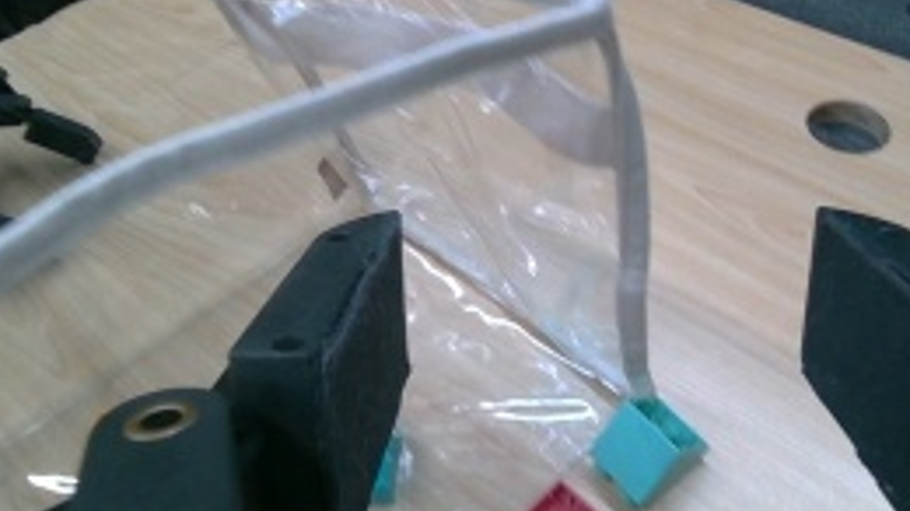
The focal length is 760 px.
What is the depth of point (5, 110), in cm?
44.0
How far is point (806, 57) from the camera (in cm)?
50.7
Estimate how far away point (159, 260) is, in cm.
41.4
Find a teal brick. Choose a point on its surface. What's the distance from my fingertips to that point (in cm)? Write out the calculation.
Where the fingertips would meet: pixel (601, 255), depth ≈ 11.2 cm
Teal brick: pixel (649, 453), depth ≈ 30.1 cm
Ahead = object depth − fingertip depth = 30.1 − 11.2 = 18.9 cm
Right of the fingertips ≈ 3.4 cm
Down from the fingertips ≈ 9.0 cm
Straight-line distance = √(ahead² + right² + down²) = √(18.9² + 3.4² + 9.0²) = 21.2 cm
